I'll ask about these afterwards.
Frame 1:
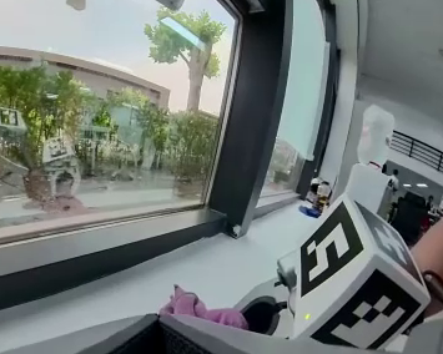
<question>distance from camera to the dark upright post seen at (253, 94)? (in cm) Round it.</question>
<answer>50</answer>
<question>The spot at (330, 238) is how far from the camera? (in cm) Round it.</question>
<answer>12</answer>
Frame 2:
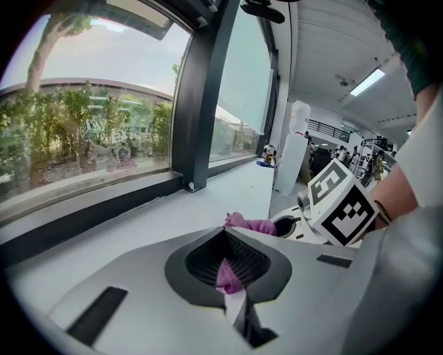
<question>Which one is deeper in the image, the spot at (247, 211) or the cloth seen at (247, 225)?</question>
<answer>spot at (247, 211)</answer>
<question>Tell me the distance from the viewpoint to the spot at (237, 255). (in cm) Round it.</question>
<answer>8</answer>
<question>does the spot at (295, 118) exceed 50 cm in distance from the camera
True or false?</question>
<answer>True.</answer>
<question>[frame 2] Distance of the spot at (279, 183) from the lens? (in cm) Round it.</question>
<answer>142</answer>
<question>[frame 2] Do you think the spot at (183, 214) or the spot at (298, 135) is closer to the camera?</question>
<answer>spot at (183, 214)</answer>
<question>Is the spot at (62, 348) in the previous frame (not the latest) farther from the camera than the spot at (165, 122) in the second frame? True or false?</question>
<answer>False.</answer>
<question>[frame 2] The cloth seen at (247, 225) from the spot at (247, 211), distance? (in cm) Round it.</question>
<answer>15</answer>
